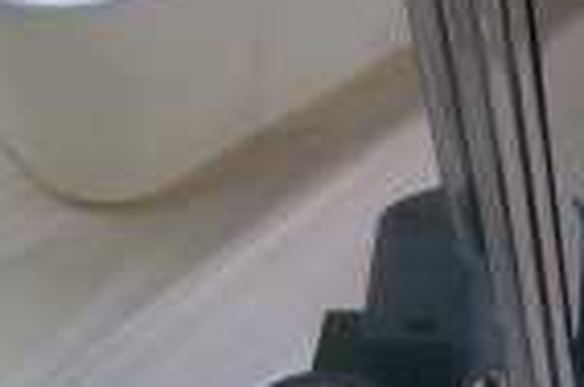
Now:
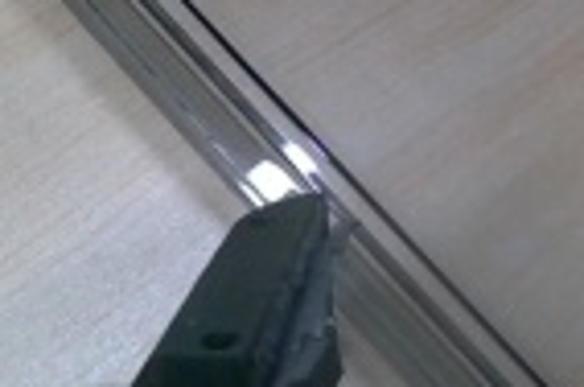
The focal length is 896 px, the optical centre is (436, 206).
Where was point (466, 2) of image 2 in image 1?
hidden
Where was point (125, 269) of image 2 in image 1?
out of view
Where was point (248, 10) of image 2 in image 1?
out of view
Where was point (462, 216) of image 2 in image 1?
out of view
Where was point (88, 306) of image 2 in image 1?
out of view
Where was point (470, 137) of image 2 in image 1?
out of view
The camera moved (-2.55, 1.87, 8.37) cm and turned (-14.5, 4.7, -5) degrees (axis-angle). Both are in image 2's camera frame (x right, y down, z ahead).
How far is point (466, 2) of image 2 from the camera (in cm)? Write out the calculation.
Match in image 1: hidden, so can't triangulate
Depth by eye: about 14.5 cm
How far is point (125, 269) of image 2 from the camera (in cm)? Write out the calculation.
Match in image 1: out of view, so can't triangulate
Depth by eye: about 11.4 cm
